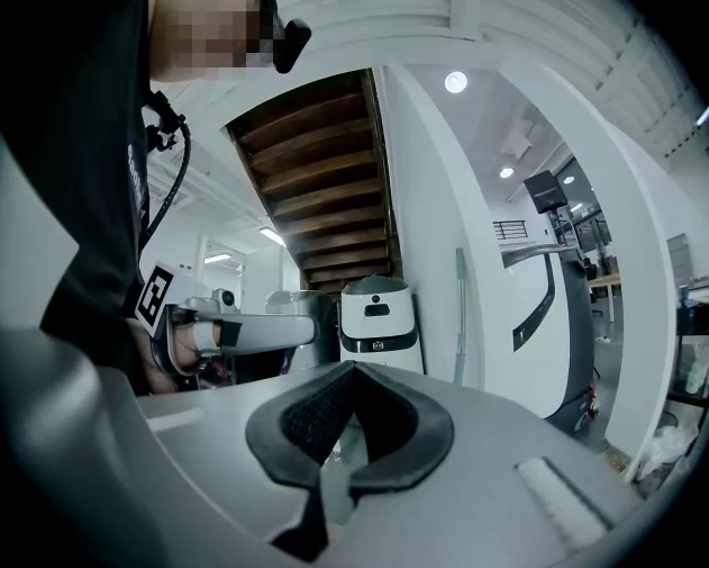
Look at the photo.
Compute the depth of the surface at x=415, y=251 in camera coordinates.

approximately 123.4 cm

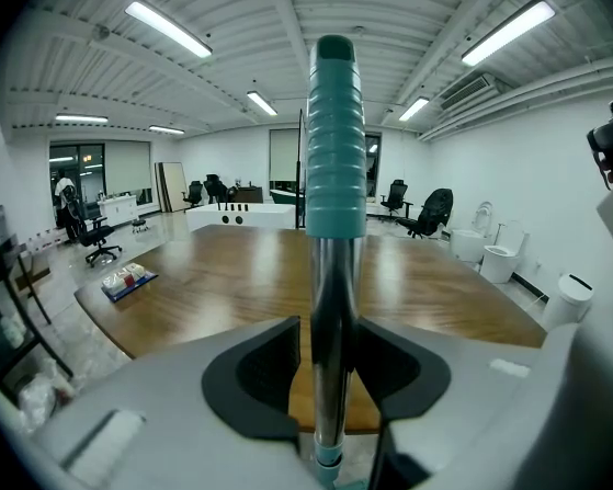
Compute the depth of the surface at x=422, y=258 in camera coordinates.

approximately 42.8 cm

